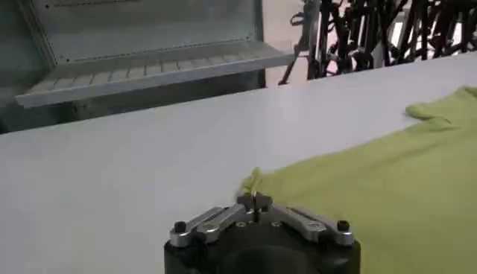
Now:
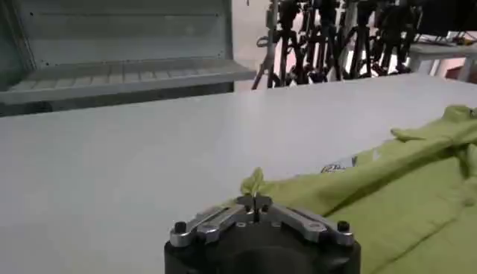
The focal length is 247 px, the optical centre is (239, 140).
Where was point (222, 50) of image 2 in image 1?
[251, 31]
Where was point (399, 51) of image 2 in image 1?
[468, 17]
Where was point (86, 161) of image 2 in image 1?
[86, 211]
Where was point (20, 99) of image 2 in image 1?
[39, 101]
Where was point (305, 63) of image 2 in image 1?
[349, 41]
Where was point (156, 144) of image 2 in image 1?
[183, 176]
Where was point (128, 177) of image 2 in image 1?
[143, 246]
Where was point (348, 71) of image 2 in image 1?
[398, 47]
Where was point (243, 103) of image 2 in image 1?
[292, 102]
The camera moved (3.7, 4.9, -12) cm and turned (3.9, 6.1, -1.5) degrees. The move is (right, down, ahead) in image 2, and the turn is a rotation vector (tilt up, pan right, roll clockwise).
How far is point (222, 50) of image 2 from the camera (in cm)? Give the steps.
In image 1: (251, 31)
Lens distortion: small
With the camera's turn undone = (251, 31) rotated by (-3.9, -6.1, 1.5) degrees = (227, 51)
Shift in x = 227 - 222 = 5 px, too small to triangulate
Depth by eye ≈ 135.6 cm
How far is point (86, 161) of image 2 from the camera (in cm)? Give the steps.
In image 1: (86, 211)
Lens distortion: small
With the camera's turn undone = (86, 211) rotated by (-3.9, -6.1, 1.5) degrees = (40, 231)
Shift in y = 231 - 161 = 70 px
Pixels from centre = 231 - 140 = 91 px
Depth = (focal length × move down - pixels from centre × move ahead) / shift = (247 × 4.9 - 91 × (-12)) / 70 = (1210.3 - (-1092)) / 70 = 2302.3 / 70 = 32.9 cm
